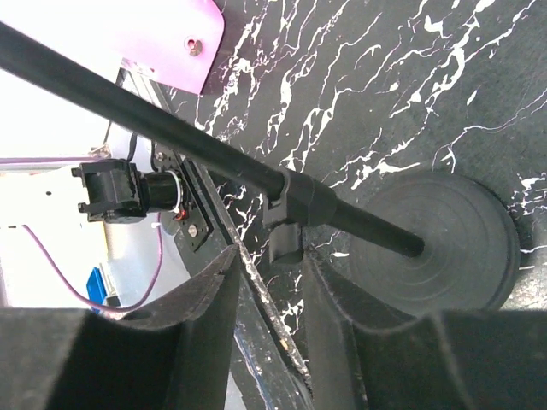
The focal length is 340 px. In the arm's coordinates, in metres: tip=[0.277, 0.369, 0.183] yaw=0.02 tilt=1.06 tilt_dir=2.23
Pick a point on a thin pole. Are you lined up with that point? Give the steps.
Thin pole: at (27, 59)
Going straight down, the gripper lands at: (359, 235)
Offset right in the image ≈ -0.009 m
Offset up in the image ≈ 0.066 m
Image right, in the arm's axes = (cos(yaw), sin(yaw)) = (cos(0.02), sin(0.02)) = (1.000, 0.020)
Image up, in the arm's axes = (-sin(yaw), cos(yaw)) = (-0.020, 1.000)
Move = offset right × image right + offset up × image up = -0.009 × (1.000, 0.020) + 0.066 × (-0.020, 1.000) = (-0.010, 0.066) m
Goal = tip + move = (0.277, 0.369) + (-0.010, 0.066) = (0.267, 0.435) m
Length of the move = √((-0.010)² + 0.066²) = 0.067 m
Lined up (within 0.02 m)? 0.067 ≥ 0.02, so no
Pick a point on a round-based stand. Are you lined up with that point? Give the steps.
Round-based stand: at (466, 269)
Going straight down, the gripper lands at: (359, 235)
Offset right in the image ≈ 0.036 m
Offset up in the image ≈ -0.027 m
Image right, in the arm's axes = (cos(yaw), sin(yaw)) = (cos(0.02), sin(0.02)) = (1.000, 0.020)
Image up, in the arm's axes = (-sin(yaw), cos(yaw)) = (-0.020, 1.000)
Move = offset right × image right + offset up × image up = 0.036 × (1.000, 0.020) + (-0.027) × (-0.020, 1.000) = (0.037, -0.026) m
Goal = tip + move = (0.277, 0.369) + (0.037, -0.026) = (0.314, 0.343) m
Length of the move = √(0.037² + (-0.026)²) = 0.045 m
Lined up (within 0.02 m)? 0.045 ≥ 0.02, so no
